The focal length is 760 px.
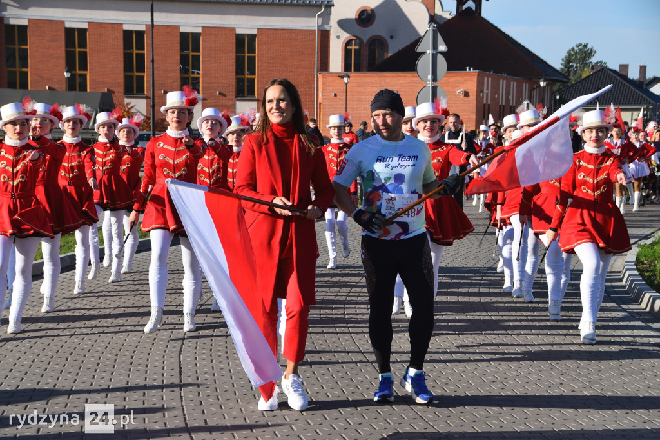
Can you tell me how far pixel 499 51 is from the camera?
5206 cm

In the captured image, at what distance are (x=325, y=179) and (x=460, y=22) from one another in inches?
2020

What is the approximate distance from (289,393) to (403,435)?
93cm

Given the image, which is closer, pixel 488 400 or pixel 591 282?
pixel 488 400

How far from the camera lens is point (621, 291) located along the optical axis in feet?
32.8

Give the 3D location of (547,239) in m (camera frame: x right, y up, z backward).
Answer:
(2.22, -0.19, -7.81)

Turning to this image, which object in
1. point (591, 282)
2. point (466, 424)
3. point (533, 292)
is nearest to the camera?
point (466, 424)

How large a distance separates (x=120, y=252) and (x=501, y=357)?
555 centimetres

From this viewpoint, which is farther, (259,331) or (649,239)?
(649,239)

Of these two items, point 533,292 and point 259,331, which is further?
point 533,292

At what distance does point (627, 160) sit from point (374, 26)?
3746 cm

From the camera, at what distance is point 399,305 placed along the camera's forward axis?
27.9 feet

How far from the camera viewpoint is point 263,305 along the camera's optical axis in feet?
16.9

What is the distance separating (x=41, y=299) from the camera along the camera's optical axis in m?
9.15

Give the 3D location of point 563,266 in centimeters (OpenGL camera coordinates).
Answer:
(252, -50, -826)

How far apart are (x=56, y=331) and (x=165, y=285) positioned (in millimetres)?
1157

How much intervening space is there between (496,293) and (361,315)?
2.21 meters

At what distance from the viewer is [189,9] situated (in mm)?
50125

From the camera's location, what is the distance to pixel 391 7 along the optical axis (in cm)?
5394

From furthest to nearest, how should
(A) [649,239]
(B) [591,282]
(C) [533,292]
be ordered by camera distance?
(A) [649,239] > (C) [533,292] > (B) [591,282]

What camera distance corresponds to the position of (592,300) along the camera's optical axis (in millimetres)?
7281

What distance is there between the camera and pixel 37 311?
8.49m

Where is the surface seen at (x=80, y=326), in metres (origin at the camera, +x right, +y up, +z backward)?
(-2.54, -1.08, -7.79)
